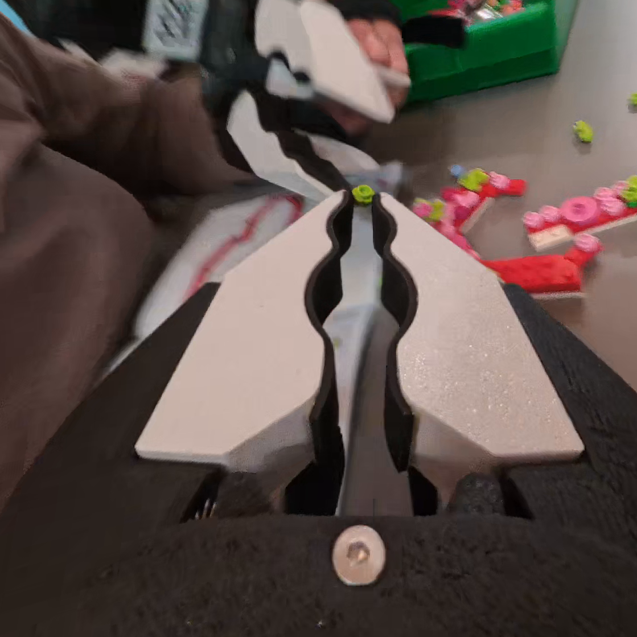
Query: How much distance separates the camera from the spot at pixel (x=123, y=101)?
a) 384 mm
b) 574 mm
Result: a)
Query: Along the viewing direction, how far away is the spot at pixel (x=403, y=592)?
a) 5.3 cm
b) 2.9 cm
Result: a)
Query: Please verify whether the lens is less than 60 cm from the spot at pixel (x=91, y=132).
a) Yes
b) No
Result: a)
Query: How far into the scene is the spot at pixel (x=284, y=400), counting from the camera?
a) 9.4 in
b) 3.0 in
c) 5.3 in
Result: b)
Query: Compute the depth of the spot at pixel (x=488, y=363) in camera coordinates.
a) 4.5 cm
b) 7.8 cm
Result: b)
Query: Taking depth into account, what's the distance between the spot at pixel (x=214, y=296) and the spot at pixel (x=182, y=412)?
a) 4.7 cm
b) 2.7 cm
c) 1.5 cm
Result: b)
